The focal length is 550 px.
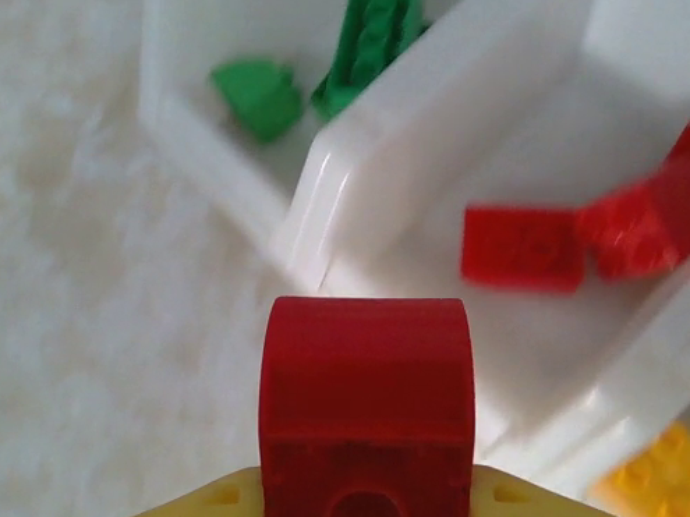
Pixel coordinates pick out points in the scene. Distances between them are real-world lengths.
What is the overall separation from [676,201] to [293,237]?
148 millimetres

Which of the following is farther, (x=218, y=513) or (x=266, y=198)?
(x=266, y=198)

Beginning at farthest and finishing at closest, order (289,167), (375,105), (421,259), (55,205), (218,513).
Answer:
(55,205) → (289,167) → (421,259) → (375,105) → (218,513)

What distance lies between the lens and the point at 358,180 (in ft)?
0.641

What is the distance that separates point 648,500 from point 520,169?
0.151m

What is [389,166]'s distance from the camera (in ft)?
0.670

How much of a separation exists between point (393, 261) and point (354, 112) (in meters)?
0.081

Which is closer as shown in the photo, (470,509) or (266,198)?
(470,509)

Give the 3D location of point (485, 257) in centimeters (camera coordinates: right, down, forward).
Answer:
(5.8, 0.0, 22.4)

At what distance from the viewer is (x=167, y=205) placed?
29.6cm

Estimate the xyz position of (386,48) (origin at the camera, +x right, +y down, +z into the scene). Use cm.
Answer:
(1.8, -9.1, 24.3)

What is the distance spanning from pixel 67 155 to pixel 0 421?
5.94 inches

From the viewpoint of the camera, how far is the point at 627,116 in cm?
25.5

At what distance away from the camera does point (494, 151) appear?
26.2 cm

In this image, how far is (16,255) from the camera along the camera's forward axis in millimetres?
306

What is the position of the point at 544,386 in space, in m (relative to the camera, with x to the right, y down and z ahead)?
(0.083, 0.054, 0.225)

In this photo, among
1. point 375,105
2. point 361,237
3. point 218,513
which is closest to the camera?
point 218,513

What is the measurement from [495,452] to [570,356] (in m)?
0.065

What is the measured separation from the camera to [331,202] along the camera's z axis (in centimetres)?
20.1

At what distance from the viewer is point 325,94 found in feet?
0.885

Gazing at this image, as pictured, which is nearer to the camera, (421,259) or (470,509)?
(470,509)

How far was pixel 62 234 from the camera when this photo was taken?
30.4 cm

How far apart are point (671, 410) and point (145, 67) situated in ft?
0.820
